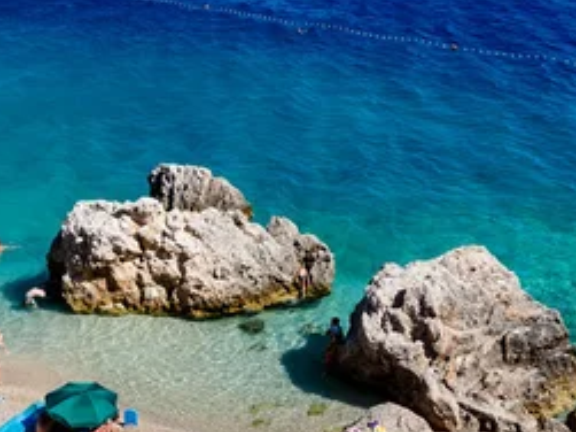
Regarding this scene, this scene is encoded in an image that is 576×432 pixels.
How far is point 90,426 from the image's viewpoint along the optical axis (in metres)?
21.7

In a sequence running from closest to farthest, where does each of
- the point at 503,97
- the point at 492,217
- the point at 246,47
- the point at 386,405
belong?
1. the point at 386,405
2. the point at 492,217
3. the point at 503,97
4. the point at 246,47

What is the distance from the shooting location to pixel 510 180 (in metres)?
35.3

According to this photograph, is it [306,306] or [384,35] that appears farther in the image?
[384,35]

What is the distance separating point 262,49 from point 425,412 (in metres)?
36.4

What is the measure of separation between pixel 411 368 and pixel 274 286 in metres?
6.75

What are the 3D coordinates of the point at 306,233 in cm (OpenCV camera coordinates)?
(72, 61, 3156)

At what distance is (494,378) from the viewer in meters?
22.8

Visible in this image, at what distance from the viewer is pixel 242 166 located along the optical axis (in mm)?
37379

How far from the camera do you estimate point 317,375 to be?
24.6m

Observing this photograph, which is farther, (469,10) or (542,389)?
(469,10)

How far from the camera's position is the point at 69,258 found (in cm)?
2787

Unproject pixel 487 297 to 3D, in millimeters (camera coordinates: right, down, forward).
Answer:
(5716, 2359, 24098)

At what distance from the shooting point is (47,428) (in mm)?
22356

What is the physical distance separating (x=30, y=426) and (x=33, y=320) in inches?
230

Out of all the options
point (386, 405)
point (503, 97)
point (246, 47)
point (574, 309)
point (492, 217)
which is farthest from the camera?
point (246, 47)

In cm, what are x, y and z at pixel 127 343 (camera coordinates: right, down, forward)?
(-461, 369, 2671)

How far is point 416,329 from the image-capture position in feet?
76.1

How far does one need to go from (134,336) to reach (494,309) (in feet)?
35.4

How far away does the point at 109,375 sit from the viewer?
25.4 m

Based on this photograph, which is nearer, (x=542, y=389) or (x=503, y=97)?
(x=542, y=389)

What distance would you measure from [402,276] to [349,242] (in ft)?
23.7

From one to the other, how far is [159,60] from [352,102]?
13.9m
